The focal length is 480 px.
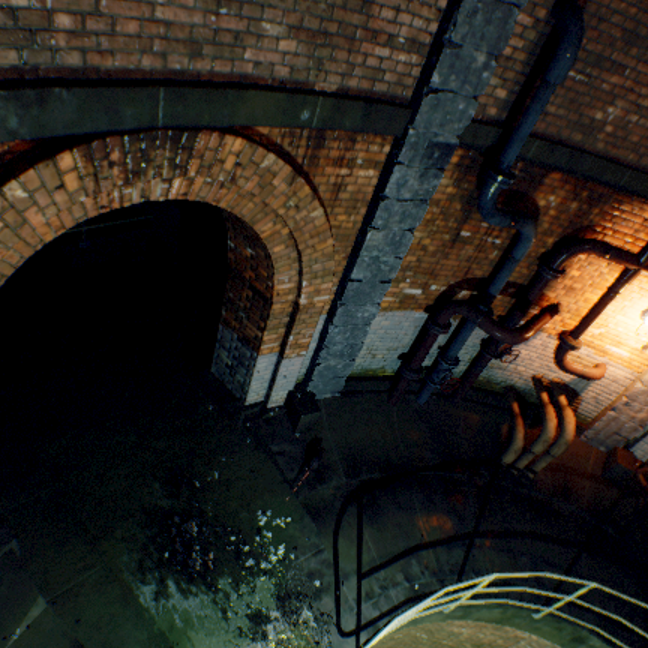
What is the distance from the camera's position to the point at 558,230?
6.39 m

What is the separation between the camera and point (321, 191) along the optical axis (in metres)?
5.01

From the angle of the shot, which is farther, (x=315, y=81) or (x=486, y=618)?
(x=486, y=618)

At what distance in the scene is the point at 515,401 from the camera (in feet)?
26.7

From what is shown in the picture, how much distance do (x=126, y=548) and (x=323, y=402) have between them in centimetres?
331

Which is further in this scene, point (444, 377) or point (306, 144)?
point (444, 377)

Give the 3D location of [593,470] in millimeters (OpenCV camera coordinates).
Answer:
(4979, 2706, 8403)

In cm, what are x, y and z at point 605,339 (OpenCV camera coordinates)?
(459, 27, 750)

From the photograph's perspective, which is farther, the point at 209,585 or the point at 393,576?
the point at 393,576

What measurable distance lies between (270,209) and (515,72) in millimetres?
2842

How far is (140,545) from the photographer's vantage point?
236 inches

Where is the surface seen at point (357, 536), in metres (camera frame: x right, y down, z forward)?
(0.49, 3.00, 6.58)

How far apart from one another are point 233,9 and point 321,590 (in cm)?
613

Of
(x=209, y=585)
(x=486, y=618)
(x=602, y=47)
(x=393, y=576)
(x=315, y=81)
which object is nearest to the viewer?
(x=315, y=81)

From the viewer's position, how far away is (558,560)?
713 centimetres

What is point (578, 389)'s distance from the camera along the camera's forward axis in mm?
8214

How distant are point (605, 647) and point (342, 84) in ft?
26.3

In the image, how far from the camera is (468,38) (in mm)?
4280

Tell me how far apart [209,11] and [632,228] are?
5.84 meters

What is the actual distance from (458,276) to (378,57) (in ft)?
10.9

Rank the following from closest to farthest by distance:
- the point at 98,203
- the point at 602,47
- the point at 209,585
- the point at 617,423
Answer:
the point at 98,203 < the point at 602,47 < the point at 209,585 < the point at 617,423

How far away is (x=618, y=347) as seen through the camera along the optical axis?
24.7 ft

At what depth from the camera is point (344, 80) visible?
168 inches
